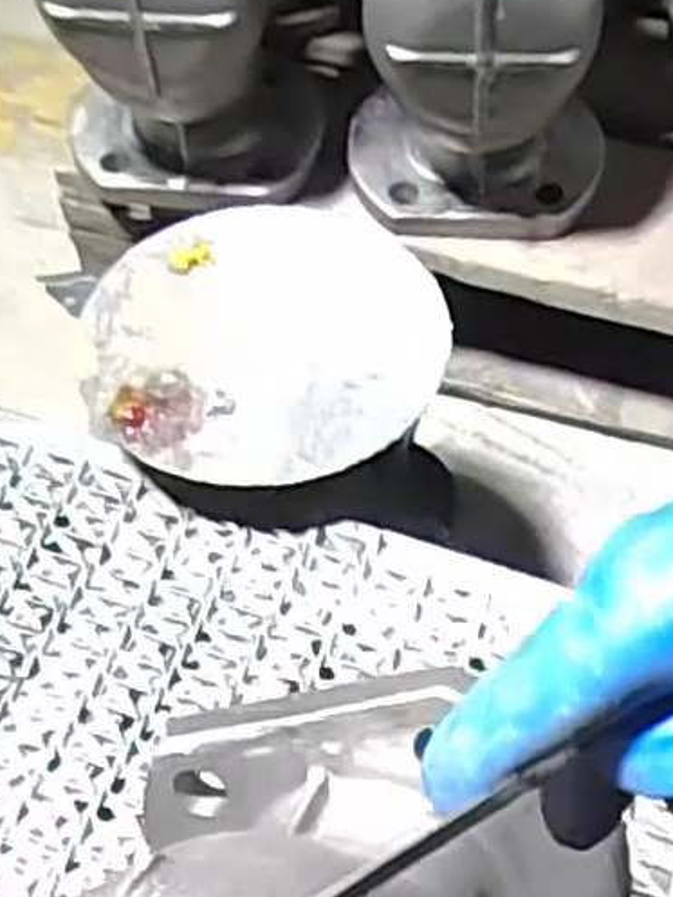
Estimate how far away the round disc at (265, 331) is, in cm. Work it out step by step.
Endpoints: (87, 342), (452, 342)
True size ≈ 16.8 cm
Apparent size = 452 - 87 = 365 px
Focal length ≈ 1180 px
Depth = focal length × true size / apparent size = 1180 × 16.8 / 365 = 54.3 cm
